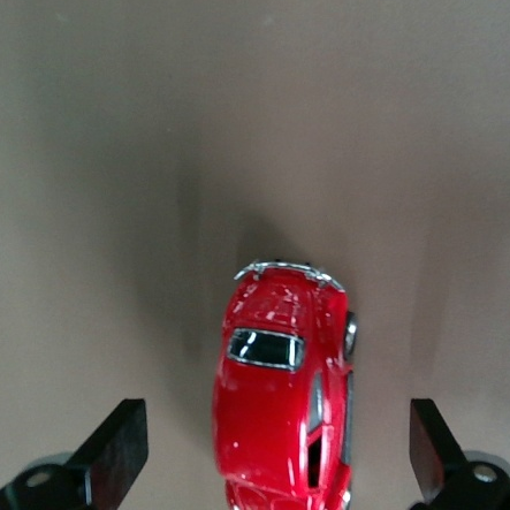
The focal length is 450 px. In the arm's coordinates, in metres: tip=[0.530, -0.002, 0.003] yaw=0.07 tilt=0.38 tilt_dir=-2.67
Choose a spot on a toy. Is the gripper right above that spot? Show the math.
Toy: at (281, 401)
Where the gripper would land: (279, 407)
Offset right in the image ≈ 0.013 m
Offset up in the image ≈ 0.021 m
Image right, in the arm's axes = (cos(yaw), sin(yaw)) = (cos(0.07), sin(0.07)) = (0.998, 0.070)
Image up, in the arm's axes = (-sin(yaw), cos(yaw)) = (-0.070, 0.998)
Move = offset right × image right + offset up × image up = 0.013 × (0.998, 0.070) + 0.021 × (-0.070, 0.998) = (0.012, 0.022) m
Target = tip + move = (0.530, -0.002) + (0.012, 0.022) = (0.542, 0.020) m
Length of the move = √(0.012² + 0.022²) = 0.025 m
Lined up (within 0.02 m)? 0.025 ≥ 0.02, so no
